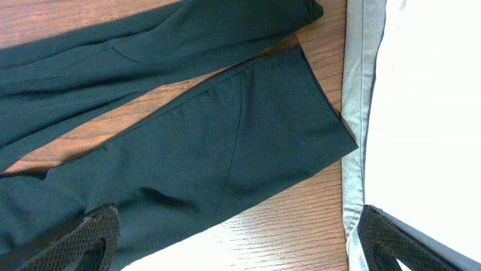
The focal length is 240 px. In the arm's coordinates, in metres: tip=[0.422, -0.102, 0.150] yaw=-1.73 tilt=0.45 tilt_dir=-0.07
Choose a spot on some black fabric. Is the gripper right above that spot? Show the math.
Black fabric: at (249, 132)
Going straight down, the gripper lands at: (245, 170)
Gap right in the picture ≈ 0.005 m
Gap up in the picture ≈ 0.039 m
Picture right, in the arm's axes = (cos(yaw), sin(yaw)) = (cos(-1.73), sin(-1.73)) = (-0.159, -0.987)
Picture up, in the arm's axes = (-sin(yaw), cos(yaw)) = (0.987, -0.159)
Move = gap right × picture right + gap up × picture up = 0.005 × (-0.159, -0.987) + 0.039 × (0.987, -0.159) = (0.038, -0.011) m
Target = tip + move = (0.422, -0.102) + (0.038, -0.011) = (0.460, -0.113) m
Distance to move = √(0.038² + (-0.011)²) = 0.040 m
Lined up (within 0.02 m)? 0.040 ≥ 0.02, so no
